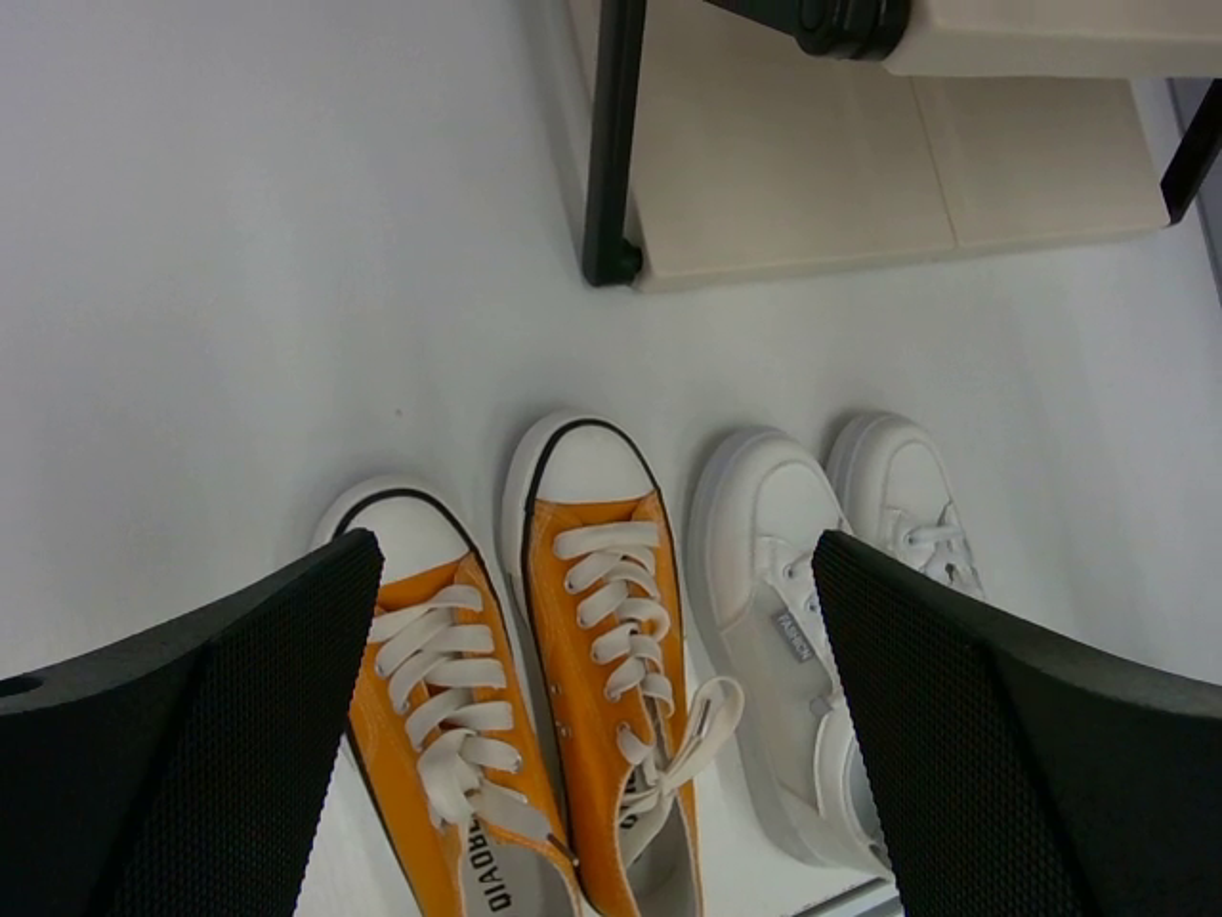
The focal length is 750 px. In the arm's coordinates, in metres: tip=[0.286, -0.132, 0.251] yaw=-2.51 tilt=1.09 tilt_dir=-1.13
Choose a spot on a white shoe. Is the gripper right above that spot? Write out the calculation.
White shoe: pixel (766, 505)
Going straight down, the gripper lands at: (446, 577)
Gap right in the image ≈ 0.164 m
Gap up in the image ≈ 0.038 m
Image right, in the arm's axes = (cos(yaw), sin(yaw)) = (cos(-2.51), sin(-2.51)) = (-0.807, -0.590)
Image up, in the arm's axes = (-sin(yaw), cos(yaw)) = (0.590, -0.807)
Move = gap right × image right + gap up × image up = 0.164 × (-0.807, -0.590) + 0.038 × (0.590, -0.807) = (-0.110, -0.127) m
New position = tip + move = (0.286, -0.132) + (-0.110, -0.127) = (0.176, -0.259) m
Distance to move = √((-0.110)² + (-0.127)²) = 0.168 m
Lined up (within 0.02 m)? 0.168 ≥ 0.02, so no
